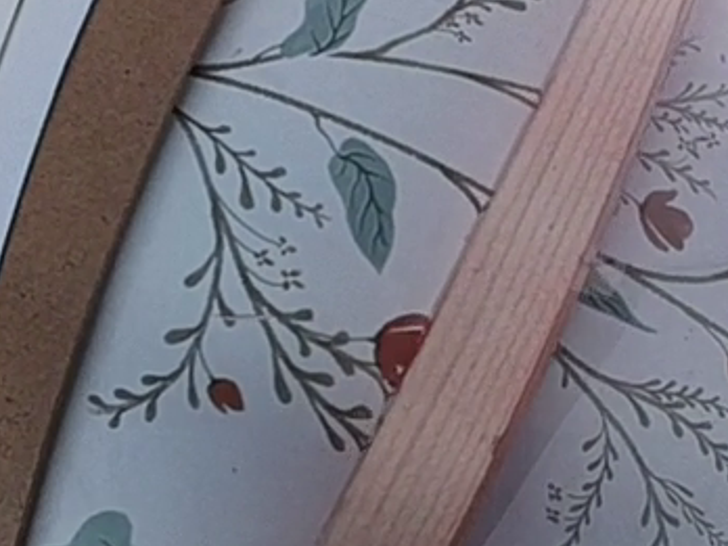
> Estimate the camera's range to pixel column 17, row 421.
10.4cm.
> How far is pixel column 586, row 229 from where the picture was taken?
Its depth is about 10.4cm.
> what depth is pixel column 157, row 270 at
It's 11.6cm away.
